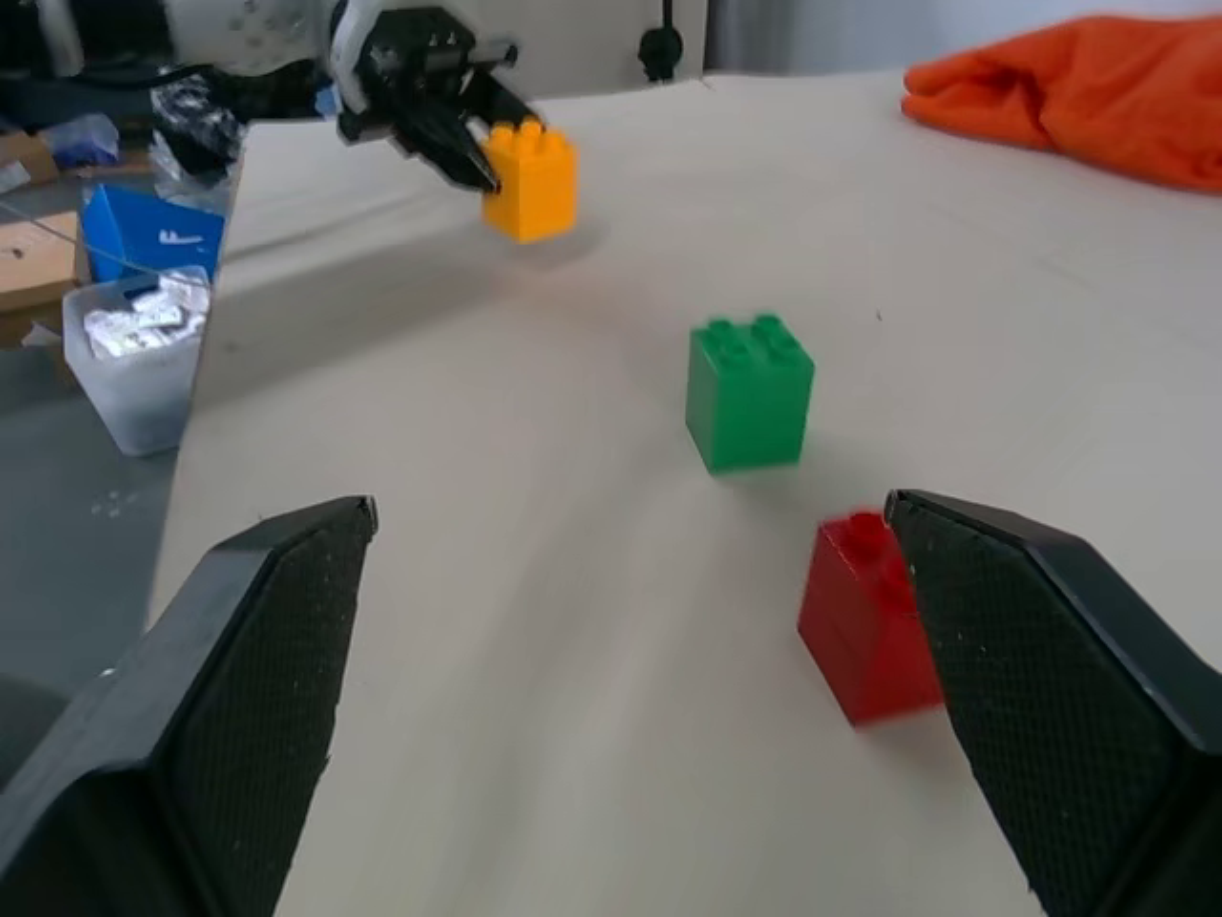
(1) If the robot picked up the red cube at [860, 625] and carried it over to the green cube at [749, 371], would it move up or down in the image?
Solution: Up
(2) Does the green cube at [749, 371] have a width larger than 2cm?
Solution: Yes
